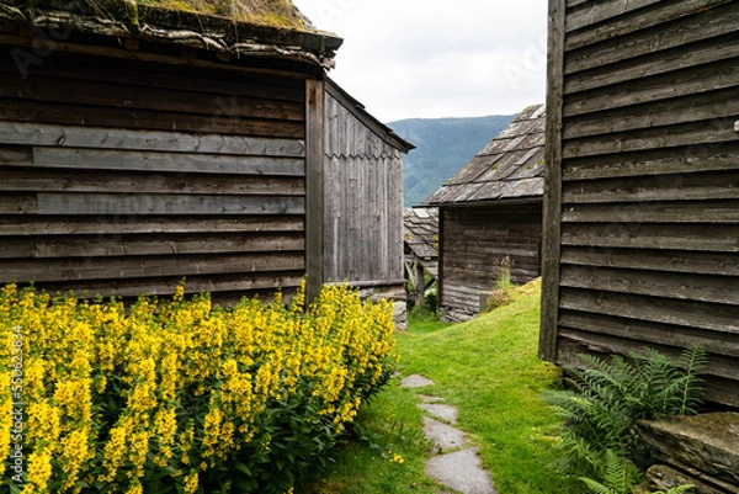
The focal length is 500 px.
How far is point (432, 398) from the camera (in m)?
6.090
